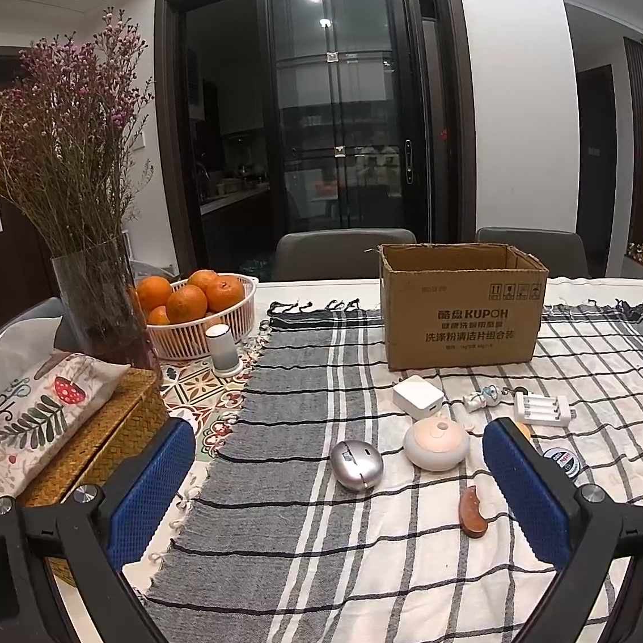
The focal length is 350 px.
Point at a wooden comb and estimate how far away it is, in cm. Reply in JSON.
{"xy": [473, 510], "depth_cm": 27.5}
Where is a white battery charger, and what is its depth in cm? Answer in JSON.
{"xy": [541, 407], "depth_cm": 38.8}
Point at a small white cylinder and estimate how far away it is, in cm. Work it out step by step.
Position in the image: (224, 350)
Edge pixels: (217, 324), (229, 377)
Apparent size = sqrt((229 - 217)^2 + (377 - 324)^2) = 54 px
True size ≈ 8.5 cm
Distance from the camera = focal length * true size / apparent size = 350 * 8.5 / 54 = 55.1 cm
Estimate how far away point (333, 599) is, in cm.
21.6
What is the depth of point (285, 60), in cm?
136.9
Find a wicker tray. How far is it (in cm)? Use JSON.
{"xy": [114, 426], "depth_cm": 28.6}
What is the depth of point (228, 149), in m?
3.285
